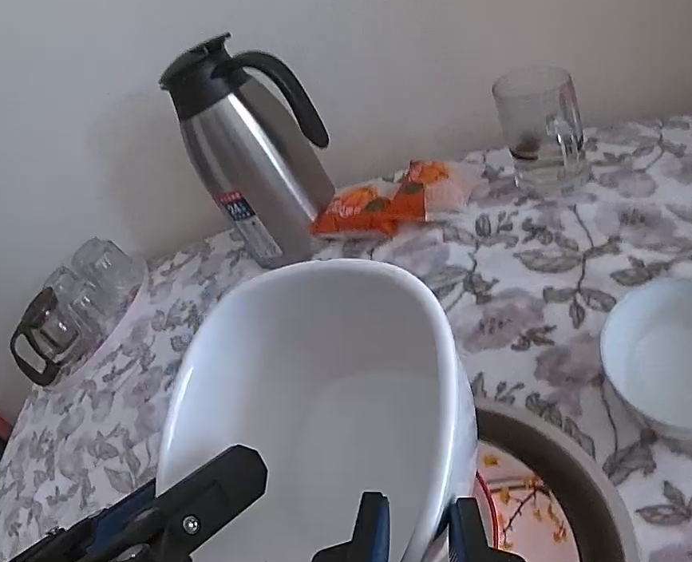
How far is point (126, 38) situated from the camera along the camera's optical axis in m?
0.579

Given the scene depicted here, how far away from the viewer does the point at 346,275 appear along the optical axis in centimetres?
15.6

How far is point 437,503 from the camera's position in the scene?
9.9cm

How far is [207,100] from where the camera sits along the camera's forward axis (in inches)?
18.76

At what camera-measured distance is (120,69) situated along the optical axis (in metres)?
0.610

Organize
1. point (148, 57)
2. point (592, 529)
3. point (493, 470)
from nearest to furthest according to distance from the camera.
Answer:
point (592, 529)
point (493, 470)
point (148, 57)

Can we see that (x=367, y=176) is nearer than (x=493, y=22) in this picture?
No

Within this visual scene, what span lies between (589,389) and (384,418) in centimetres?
19.9

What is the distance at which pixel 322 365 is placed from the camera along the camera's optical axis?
18.6 centimetres

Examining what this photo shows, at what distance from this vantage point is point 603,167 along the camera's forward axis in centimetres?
46.2

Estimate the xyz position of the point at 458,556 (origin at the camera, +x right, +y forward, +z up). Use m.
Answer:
(0.022, 0.086, -0.055)

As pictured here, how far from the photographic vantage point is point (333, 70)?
58.4 centimetres

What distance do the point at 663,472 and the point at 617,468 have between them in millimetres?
30

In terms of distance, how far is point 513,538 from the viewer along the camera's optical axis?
218mm

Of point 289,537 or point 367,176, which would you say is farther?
point 367,176

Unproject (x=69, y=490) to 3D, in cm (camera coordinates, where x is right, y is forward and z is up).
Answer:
(-34.6, 48.9, -23.0)

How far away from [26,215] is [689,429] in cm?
102.5

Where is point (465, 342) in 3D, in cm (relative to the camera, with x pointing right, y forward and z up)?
(9.5, 37.8, -4.8)

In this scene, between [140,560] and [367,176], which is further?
[367,176]

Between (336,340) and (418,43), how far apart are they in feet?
1.599

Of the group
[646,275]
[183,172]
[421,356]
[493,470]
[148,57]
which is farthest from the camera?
[183,172]

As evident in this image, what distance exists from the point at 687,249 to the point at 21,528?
0.818 m

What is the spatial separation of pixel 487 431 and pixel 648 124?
46.5cm
